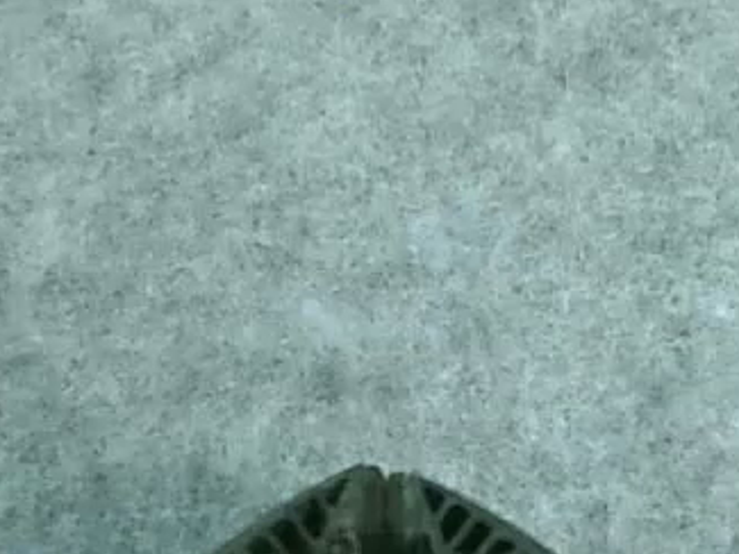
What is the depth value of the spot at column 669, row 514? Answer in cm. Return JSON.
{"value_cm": 16.5}
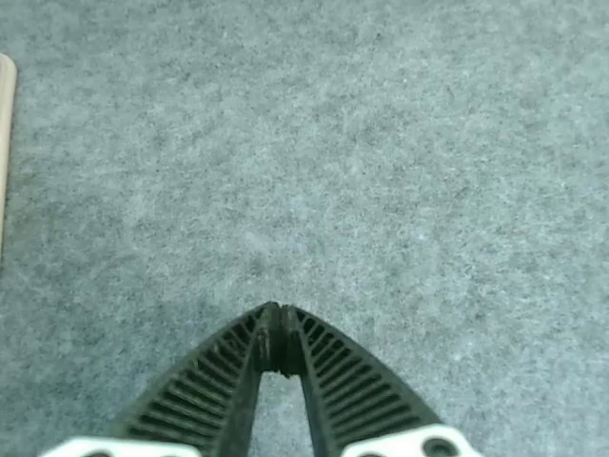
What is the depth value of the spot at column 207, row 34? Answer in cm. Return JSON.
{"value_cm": 23.2}
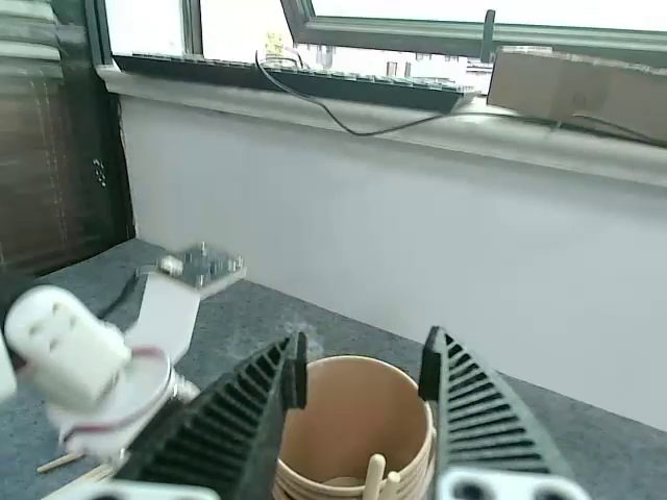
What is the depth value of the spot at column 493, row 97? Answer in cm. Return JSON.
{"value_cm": 43.6}
